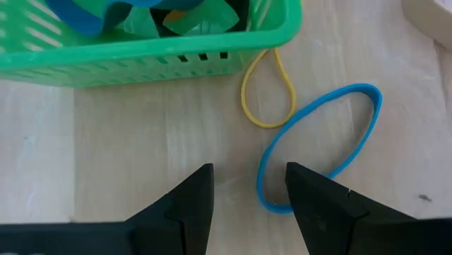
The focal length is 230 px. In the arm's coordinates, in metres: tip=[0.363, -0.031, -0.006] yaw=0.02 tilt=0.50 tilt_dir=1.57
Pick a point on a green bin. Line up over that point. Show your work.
Green bin: at (49, 57)
Spot straight below the gripper: (248, 169)
Error right in the picture ≈ -0.060 m
Error up in the picture ≈ 0.032 m
Picture right, in the arm's axes = (cos(yaw), sin(yaw)) = (cos(0.02), sin(0.02)) = (1.000, 0.020)
Picture up, in the arm's axes = (-sin(yaw), cos(yaw)) = (-0.020, 1.000)
Move = error right · picture right + error up · picture up = -0.060 · (1.000, 0.020) + 0.032 · (-0.020, 1.000) = (-0.061, 0.031) m
Goal = tip + move = (0.363, -0.031) + (-0.061, 0.031) = (0.302, 0.000) m
Length of the move = √((-0.061)² + 0.031²) = 0.068 m
Lined up to begin with (within 0.02 m)? 0.068 ≥ 0.02, so no
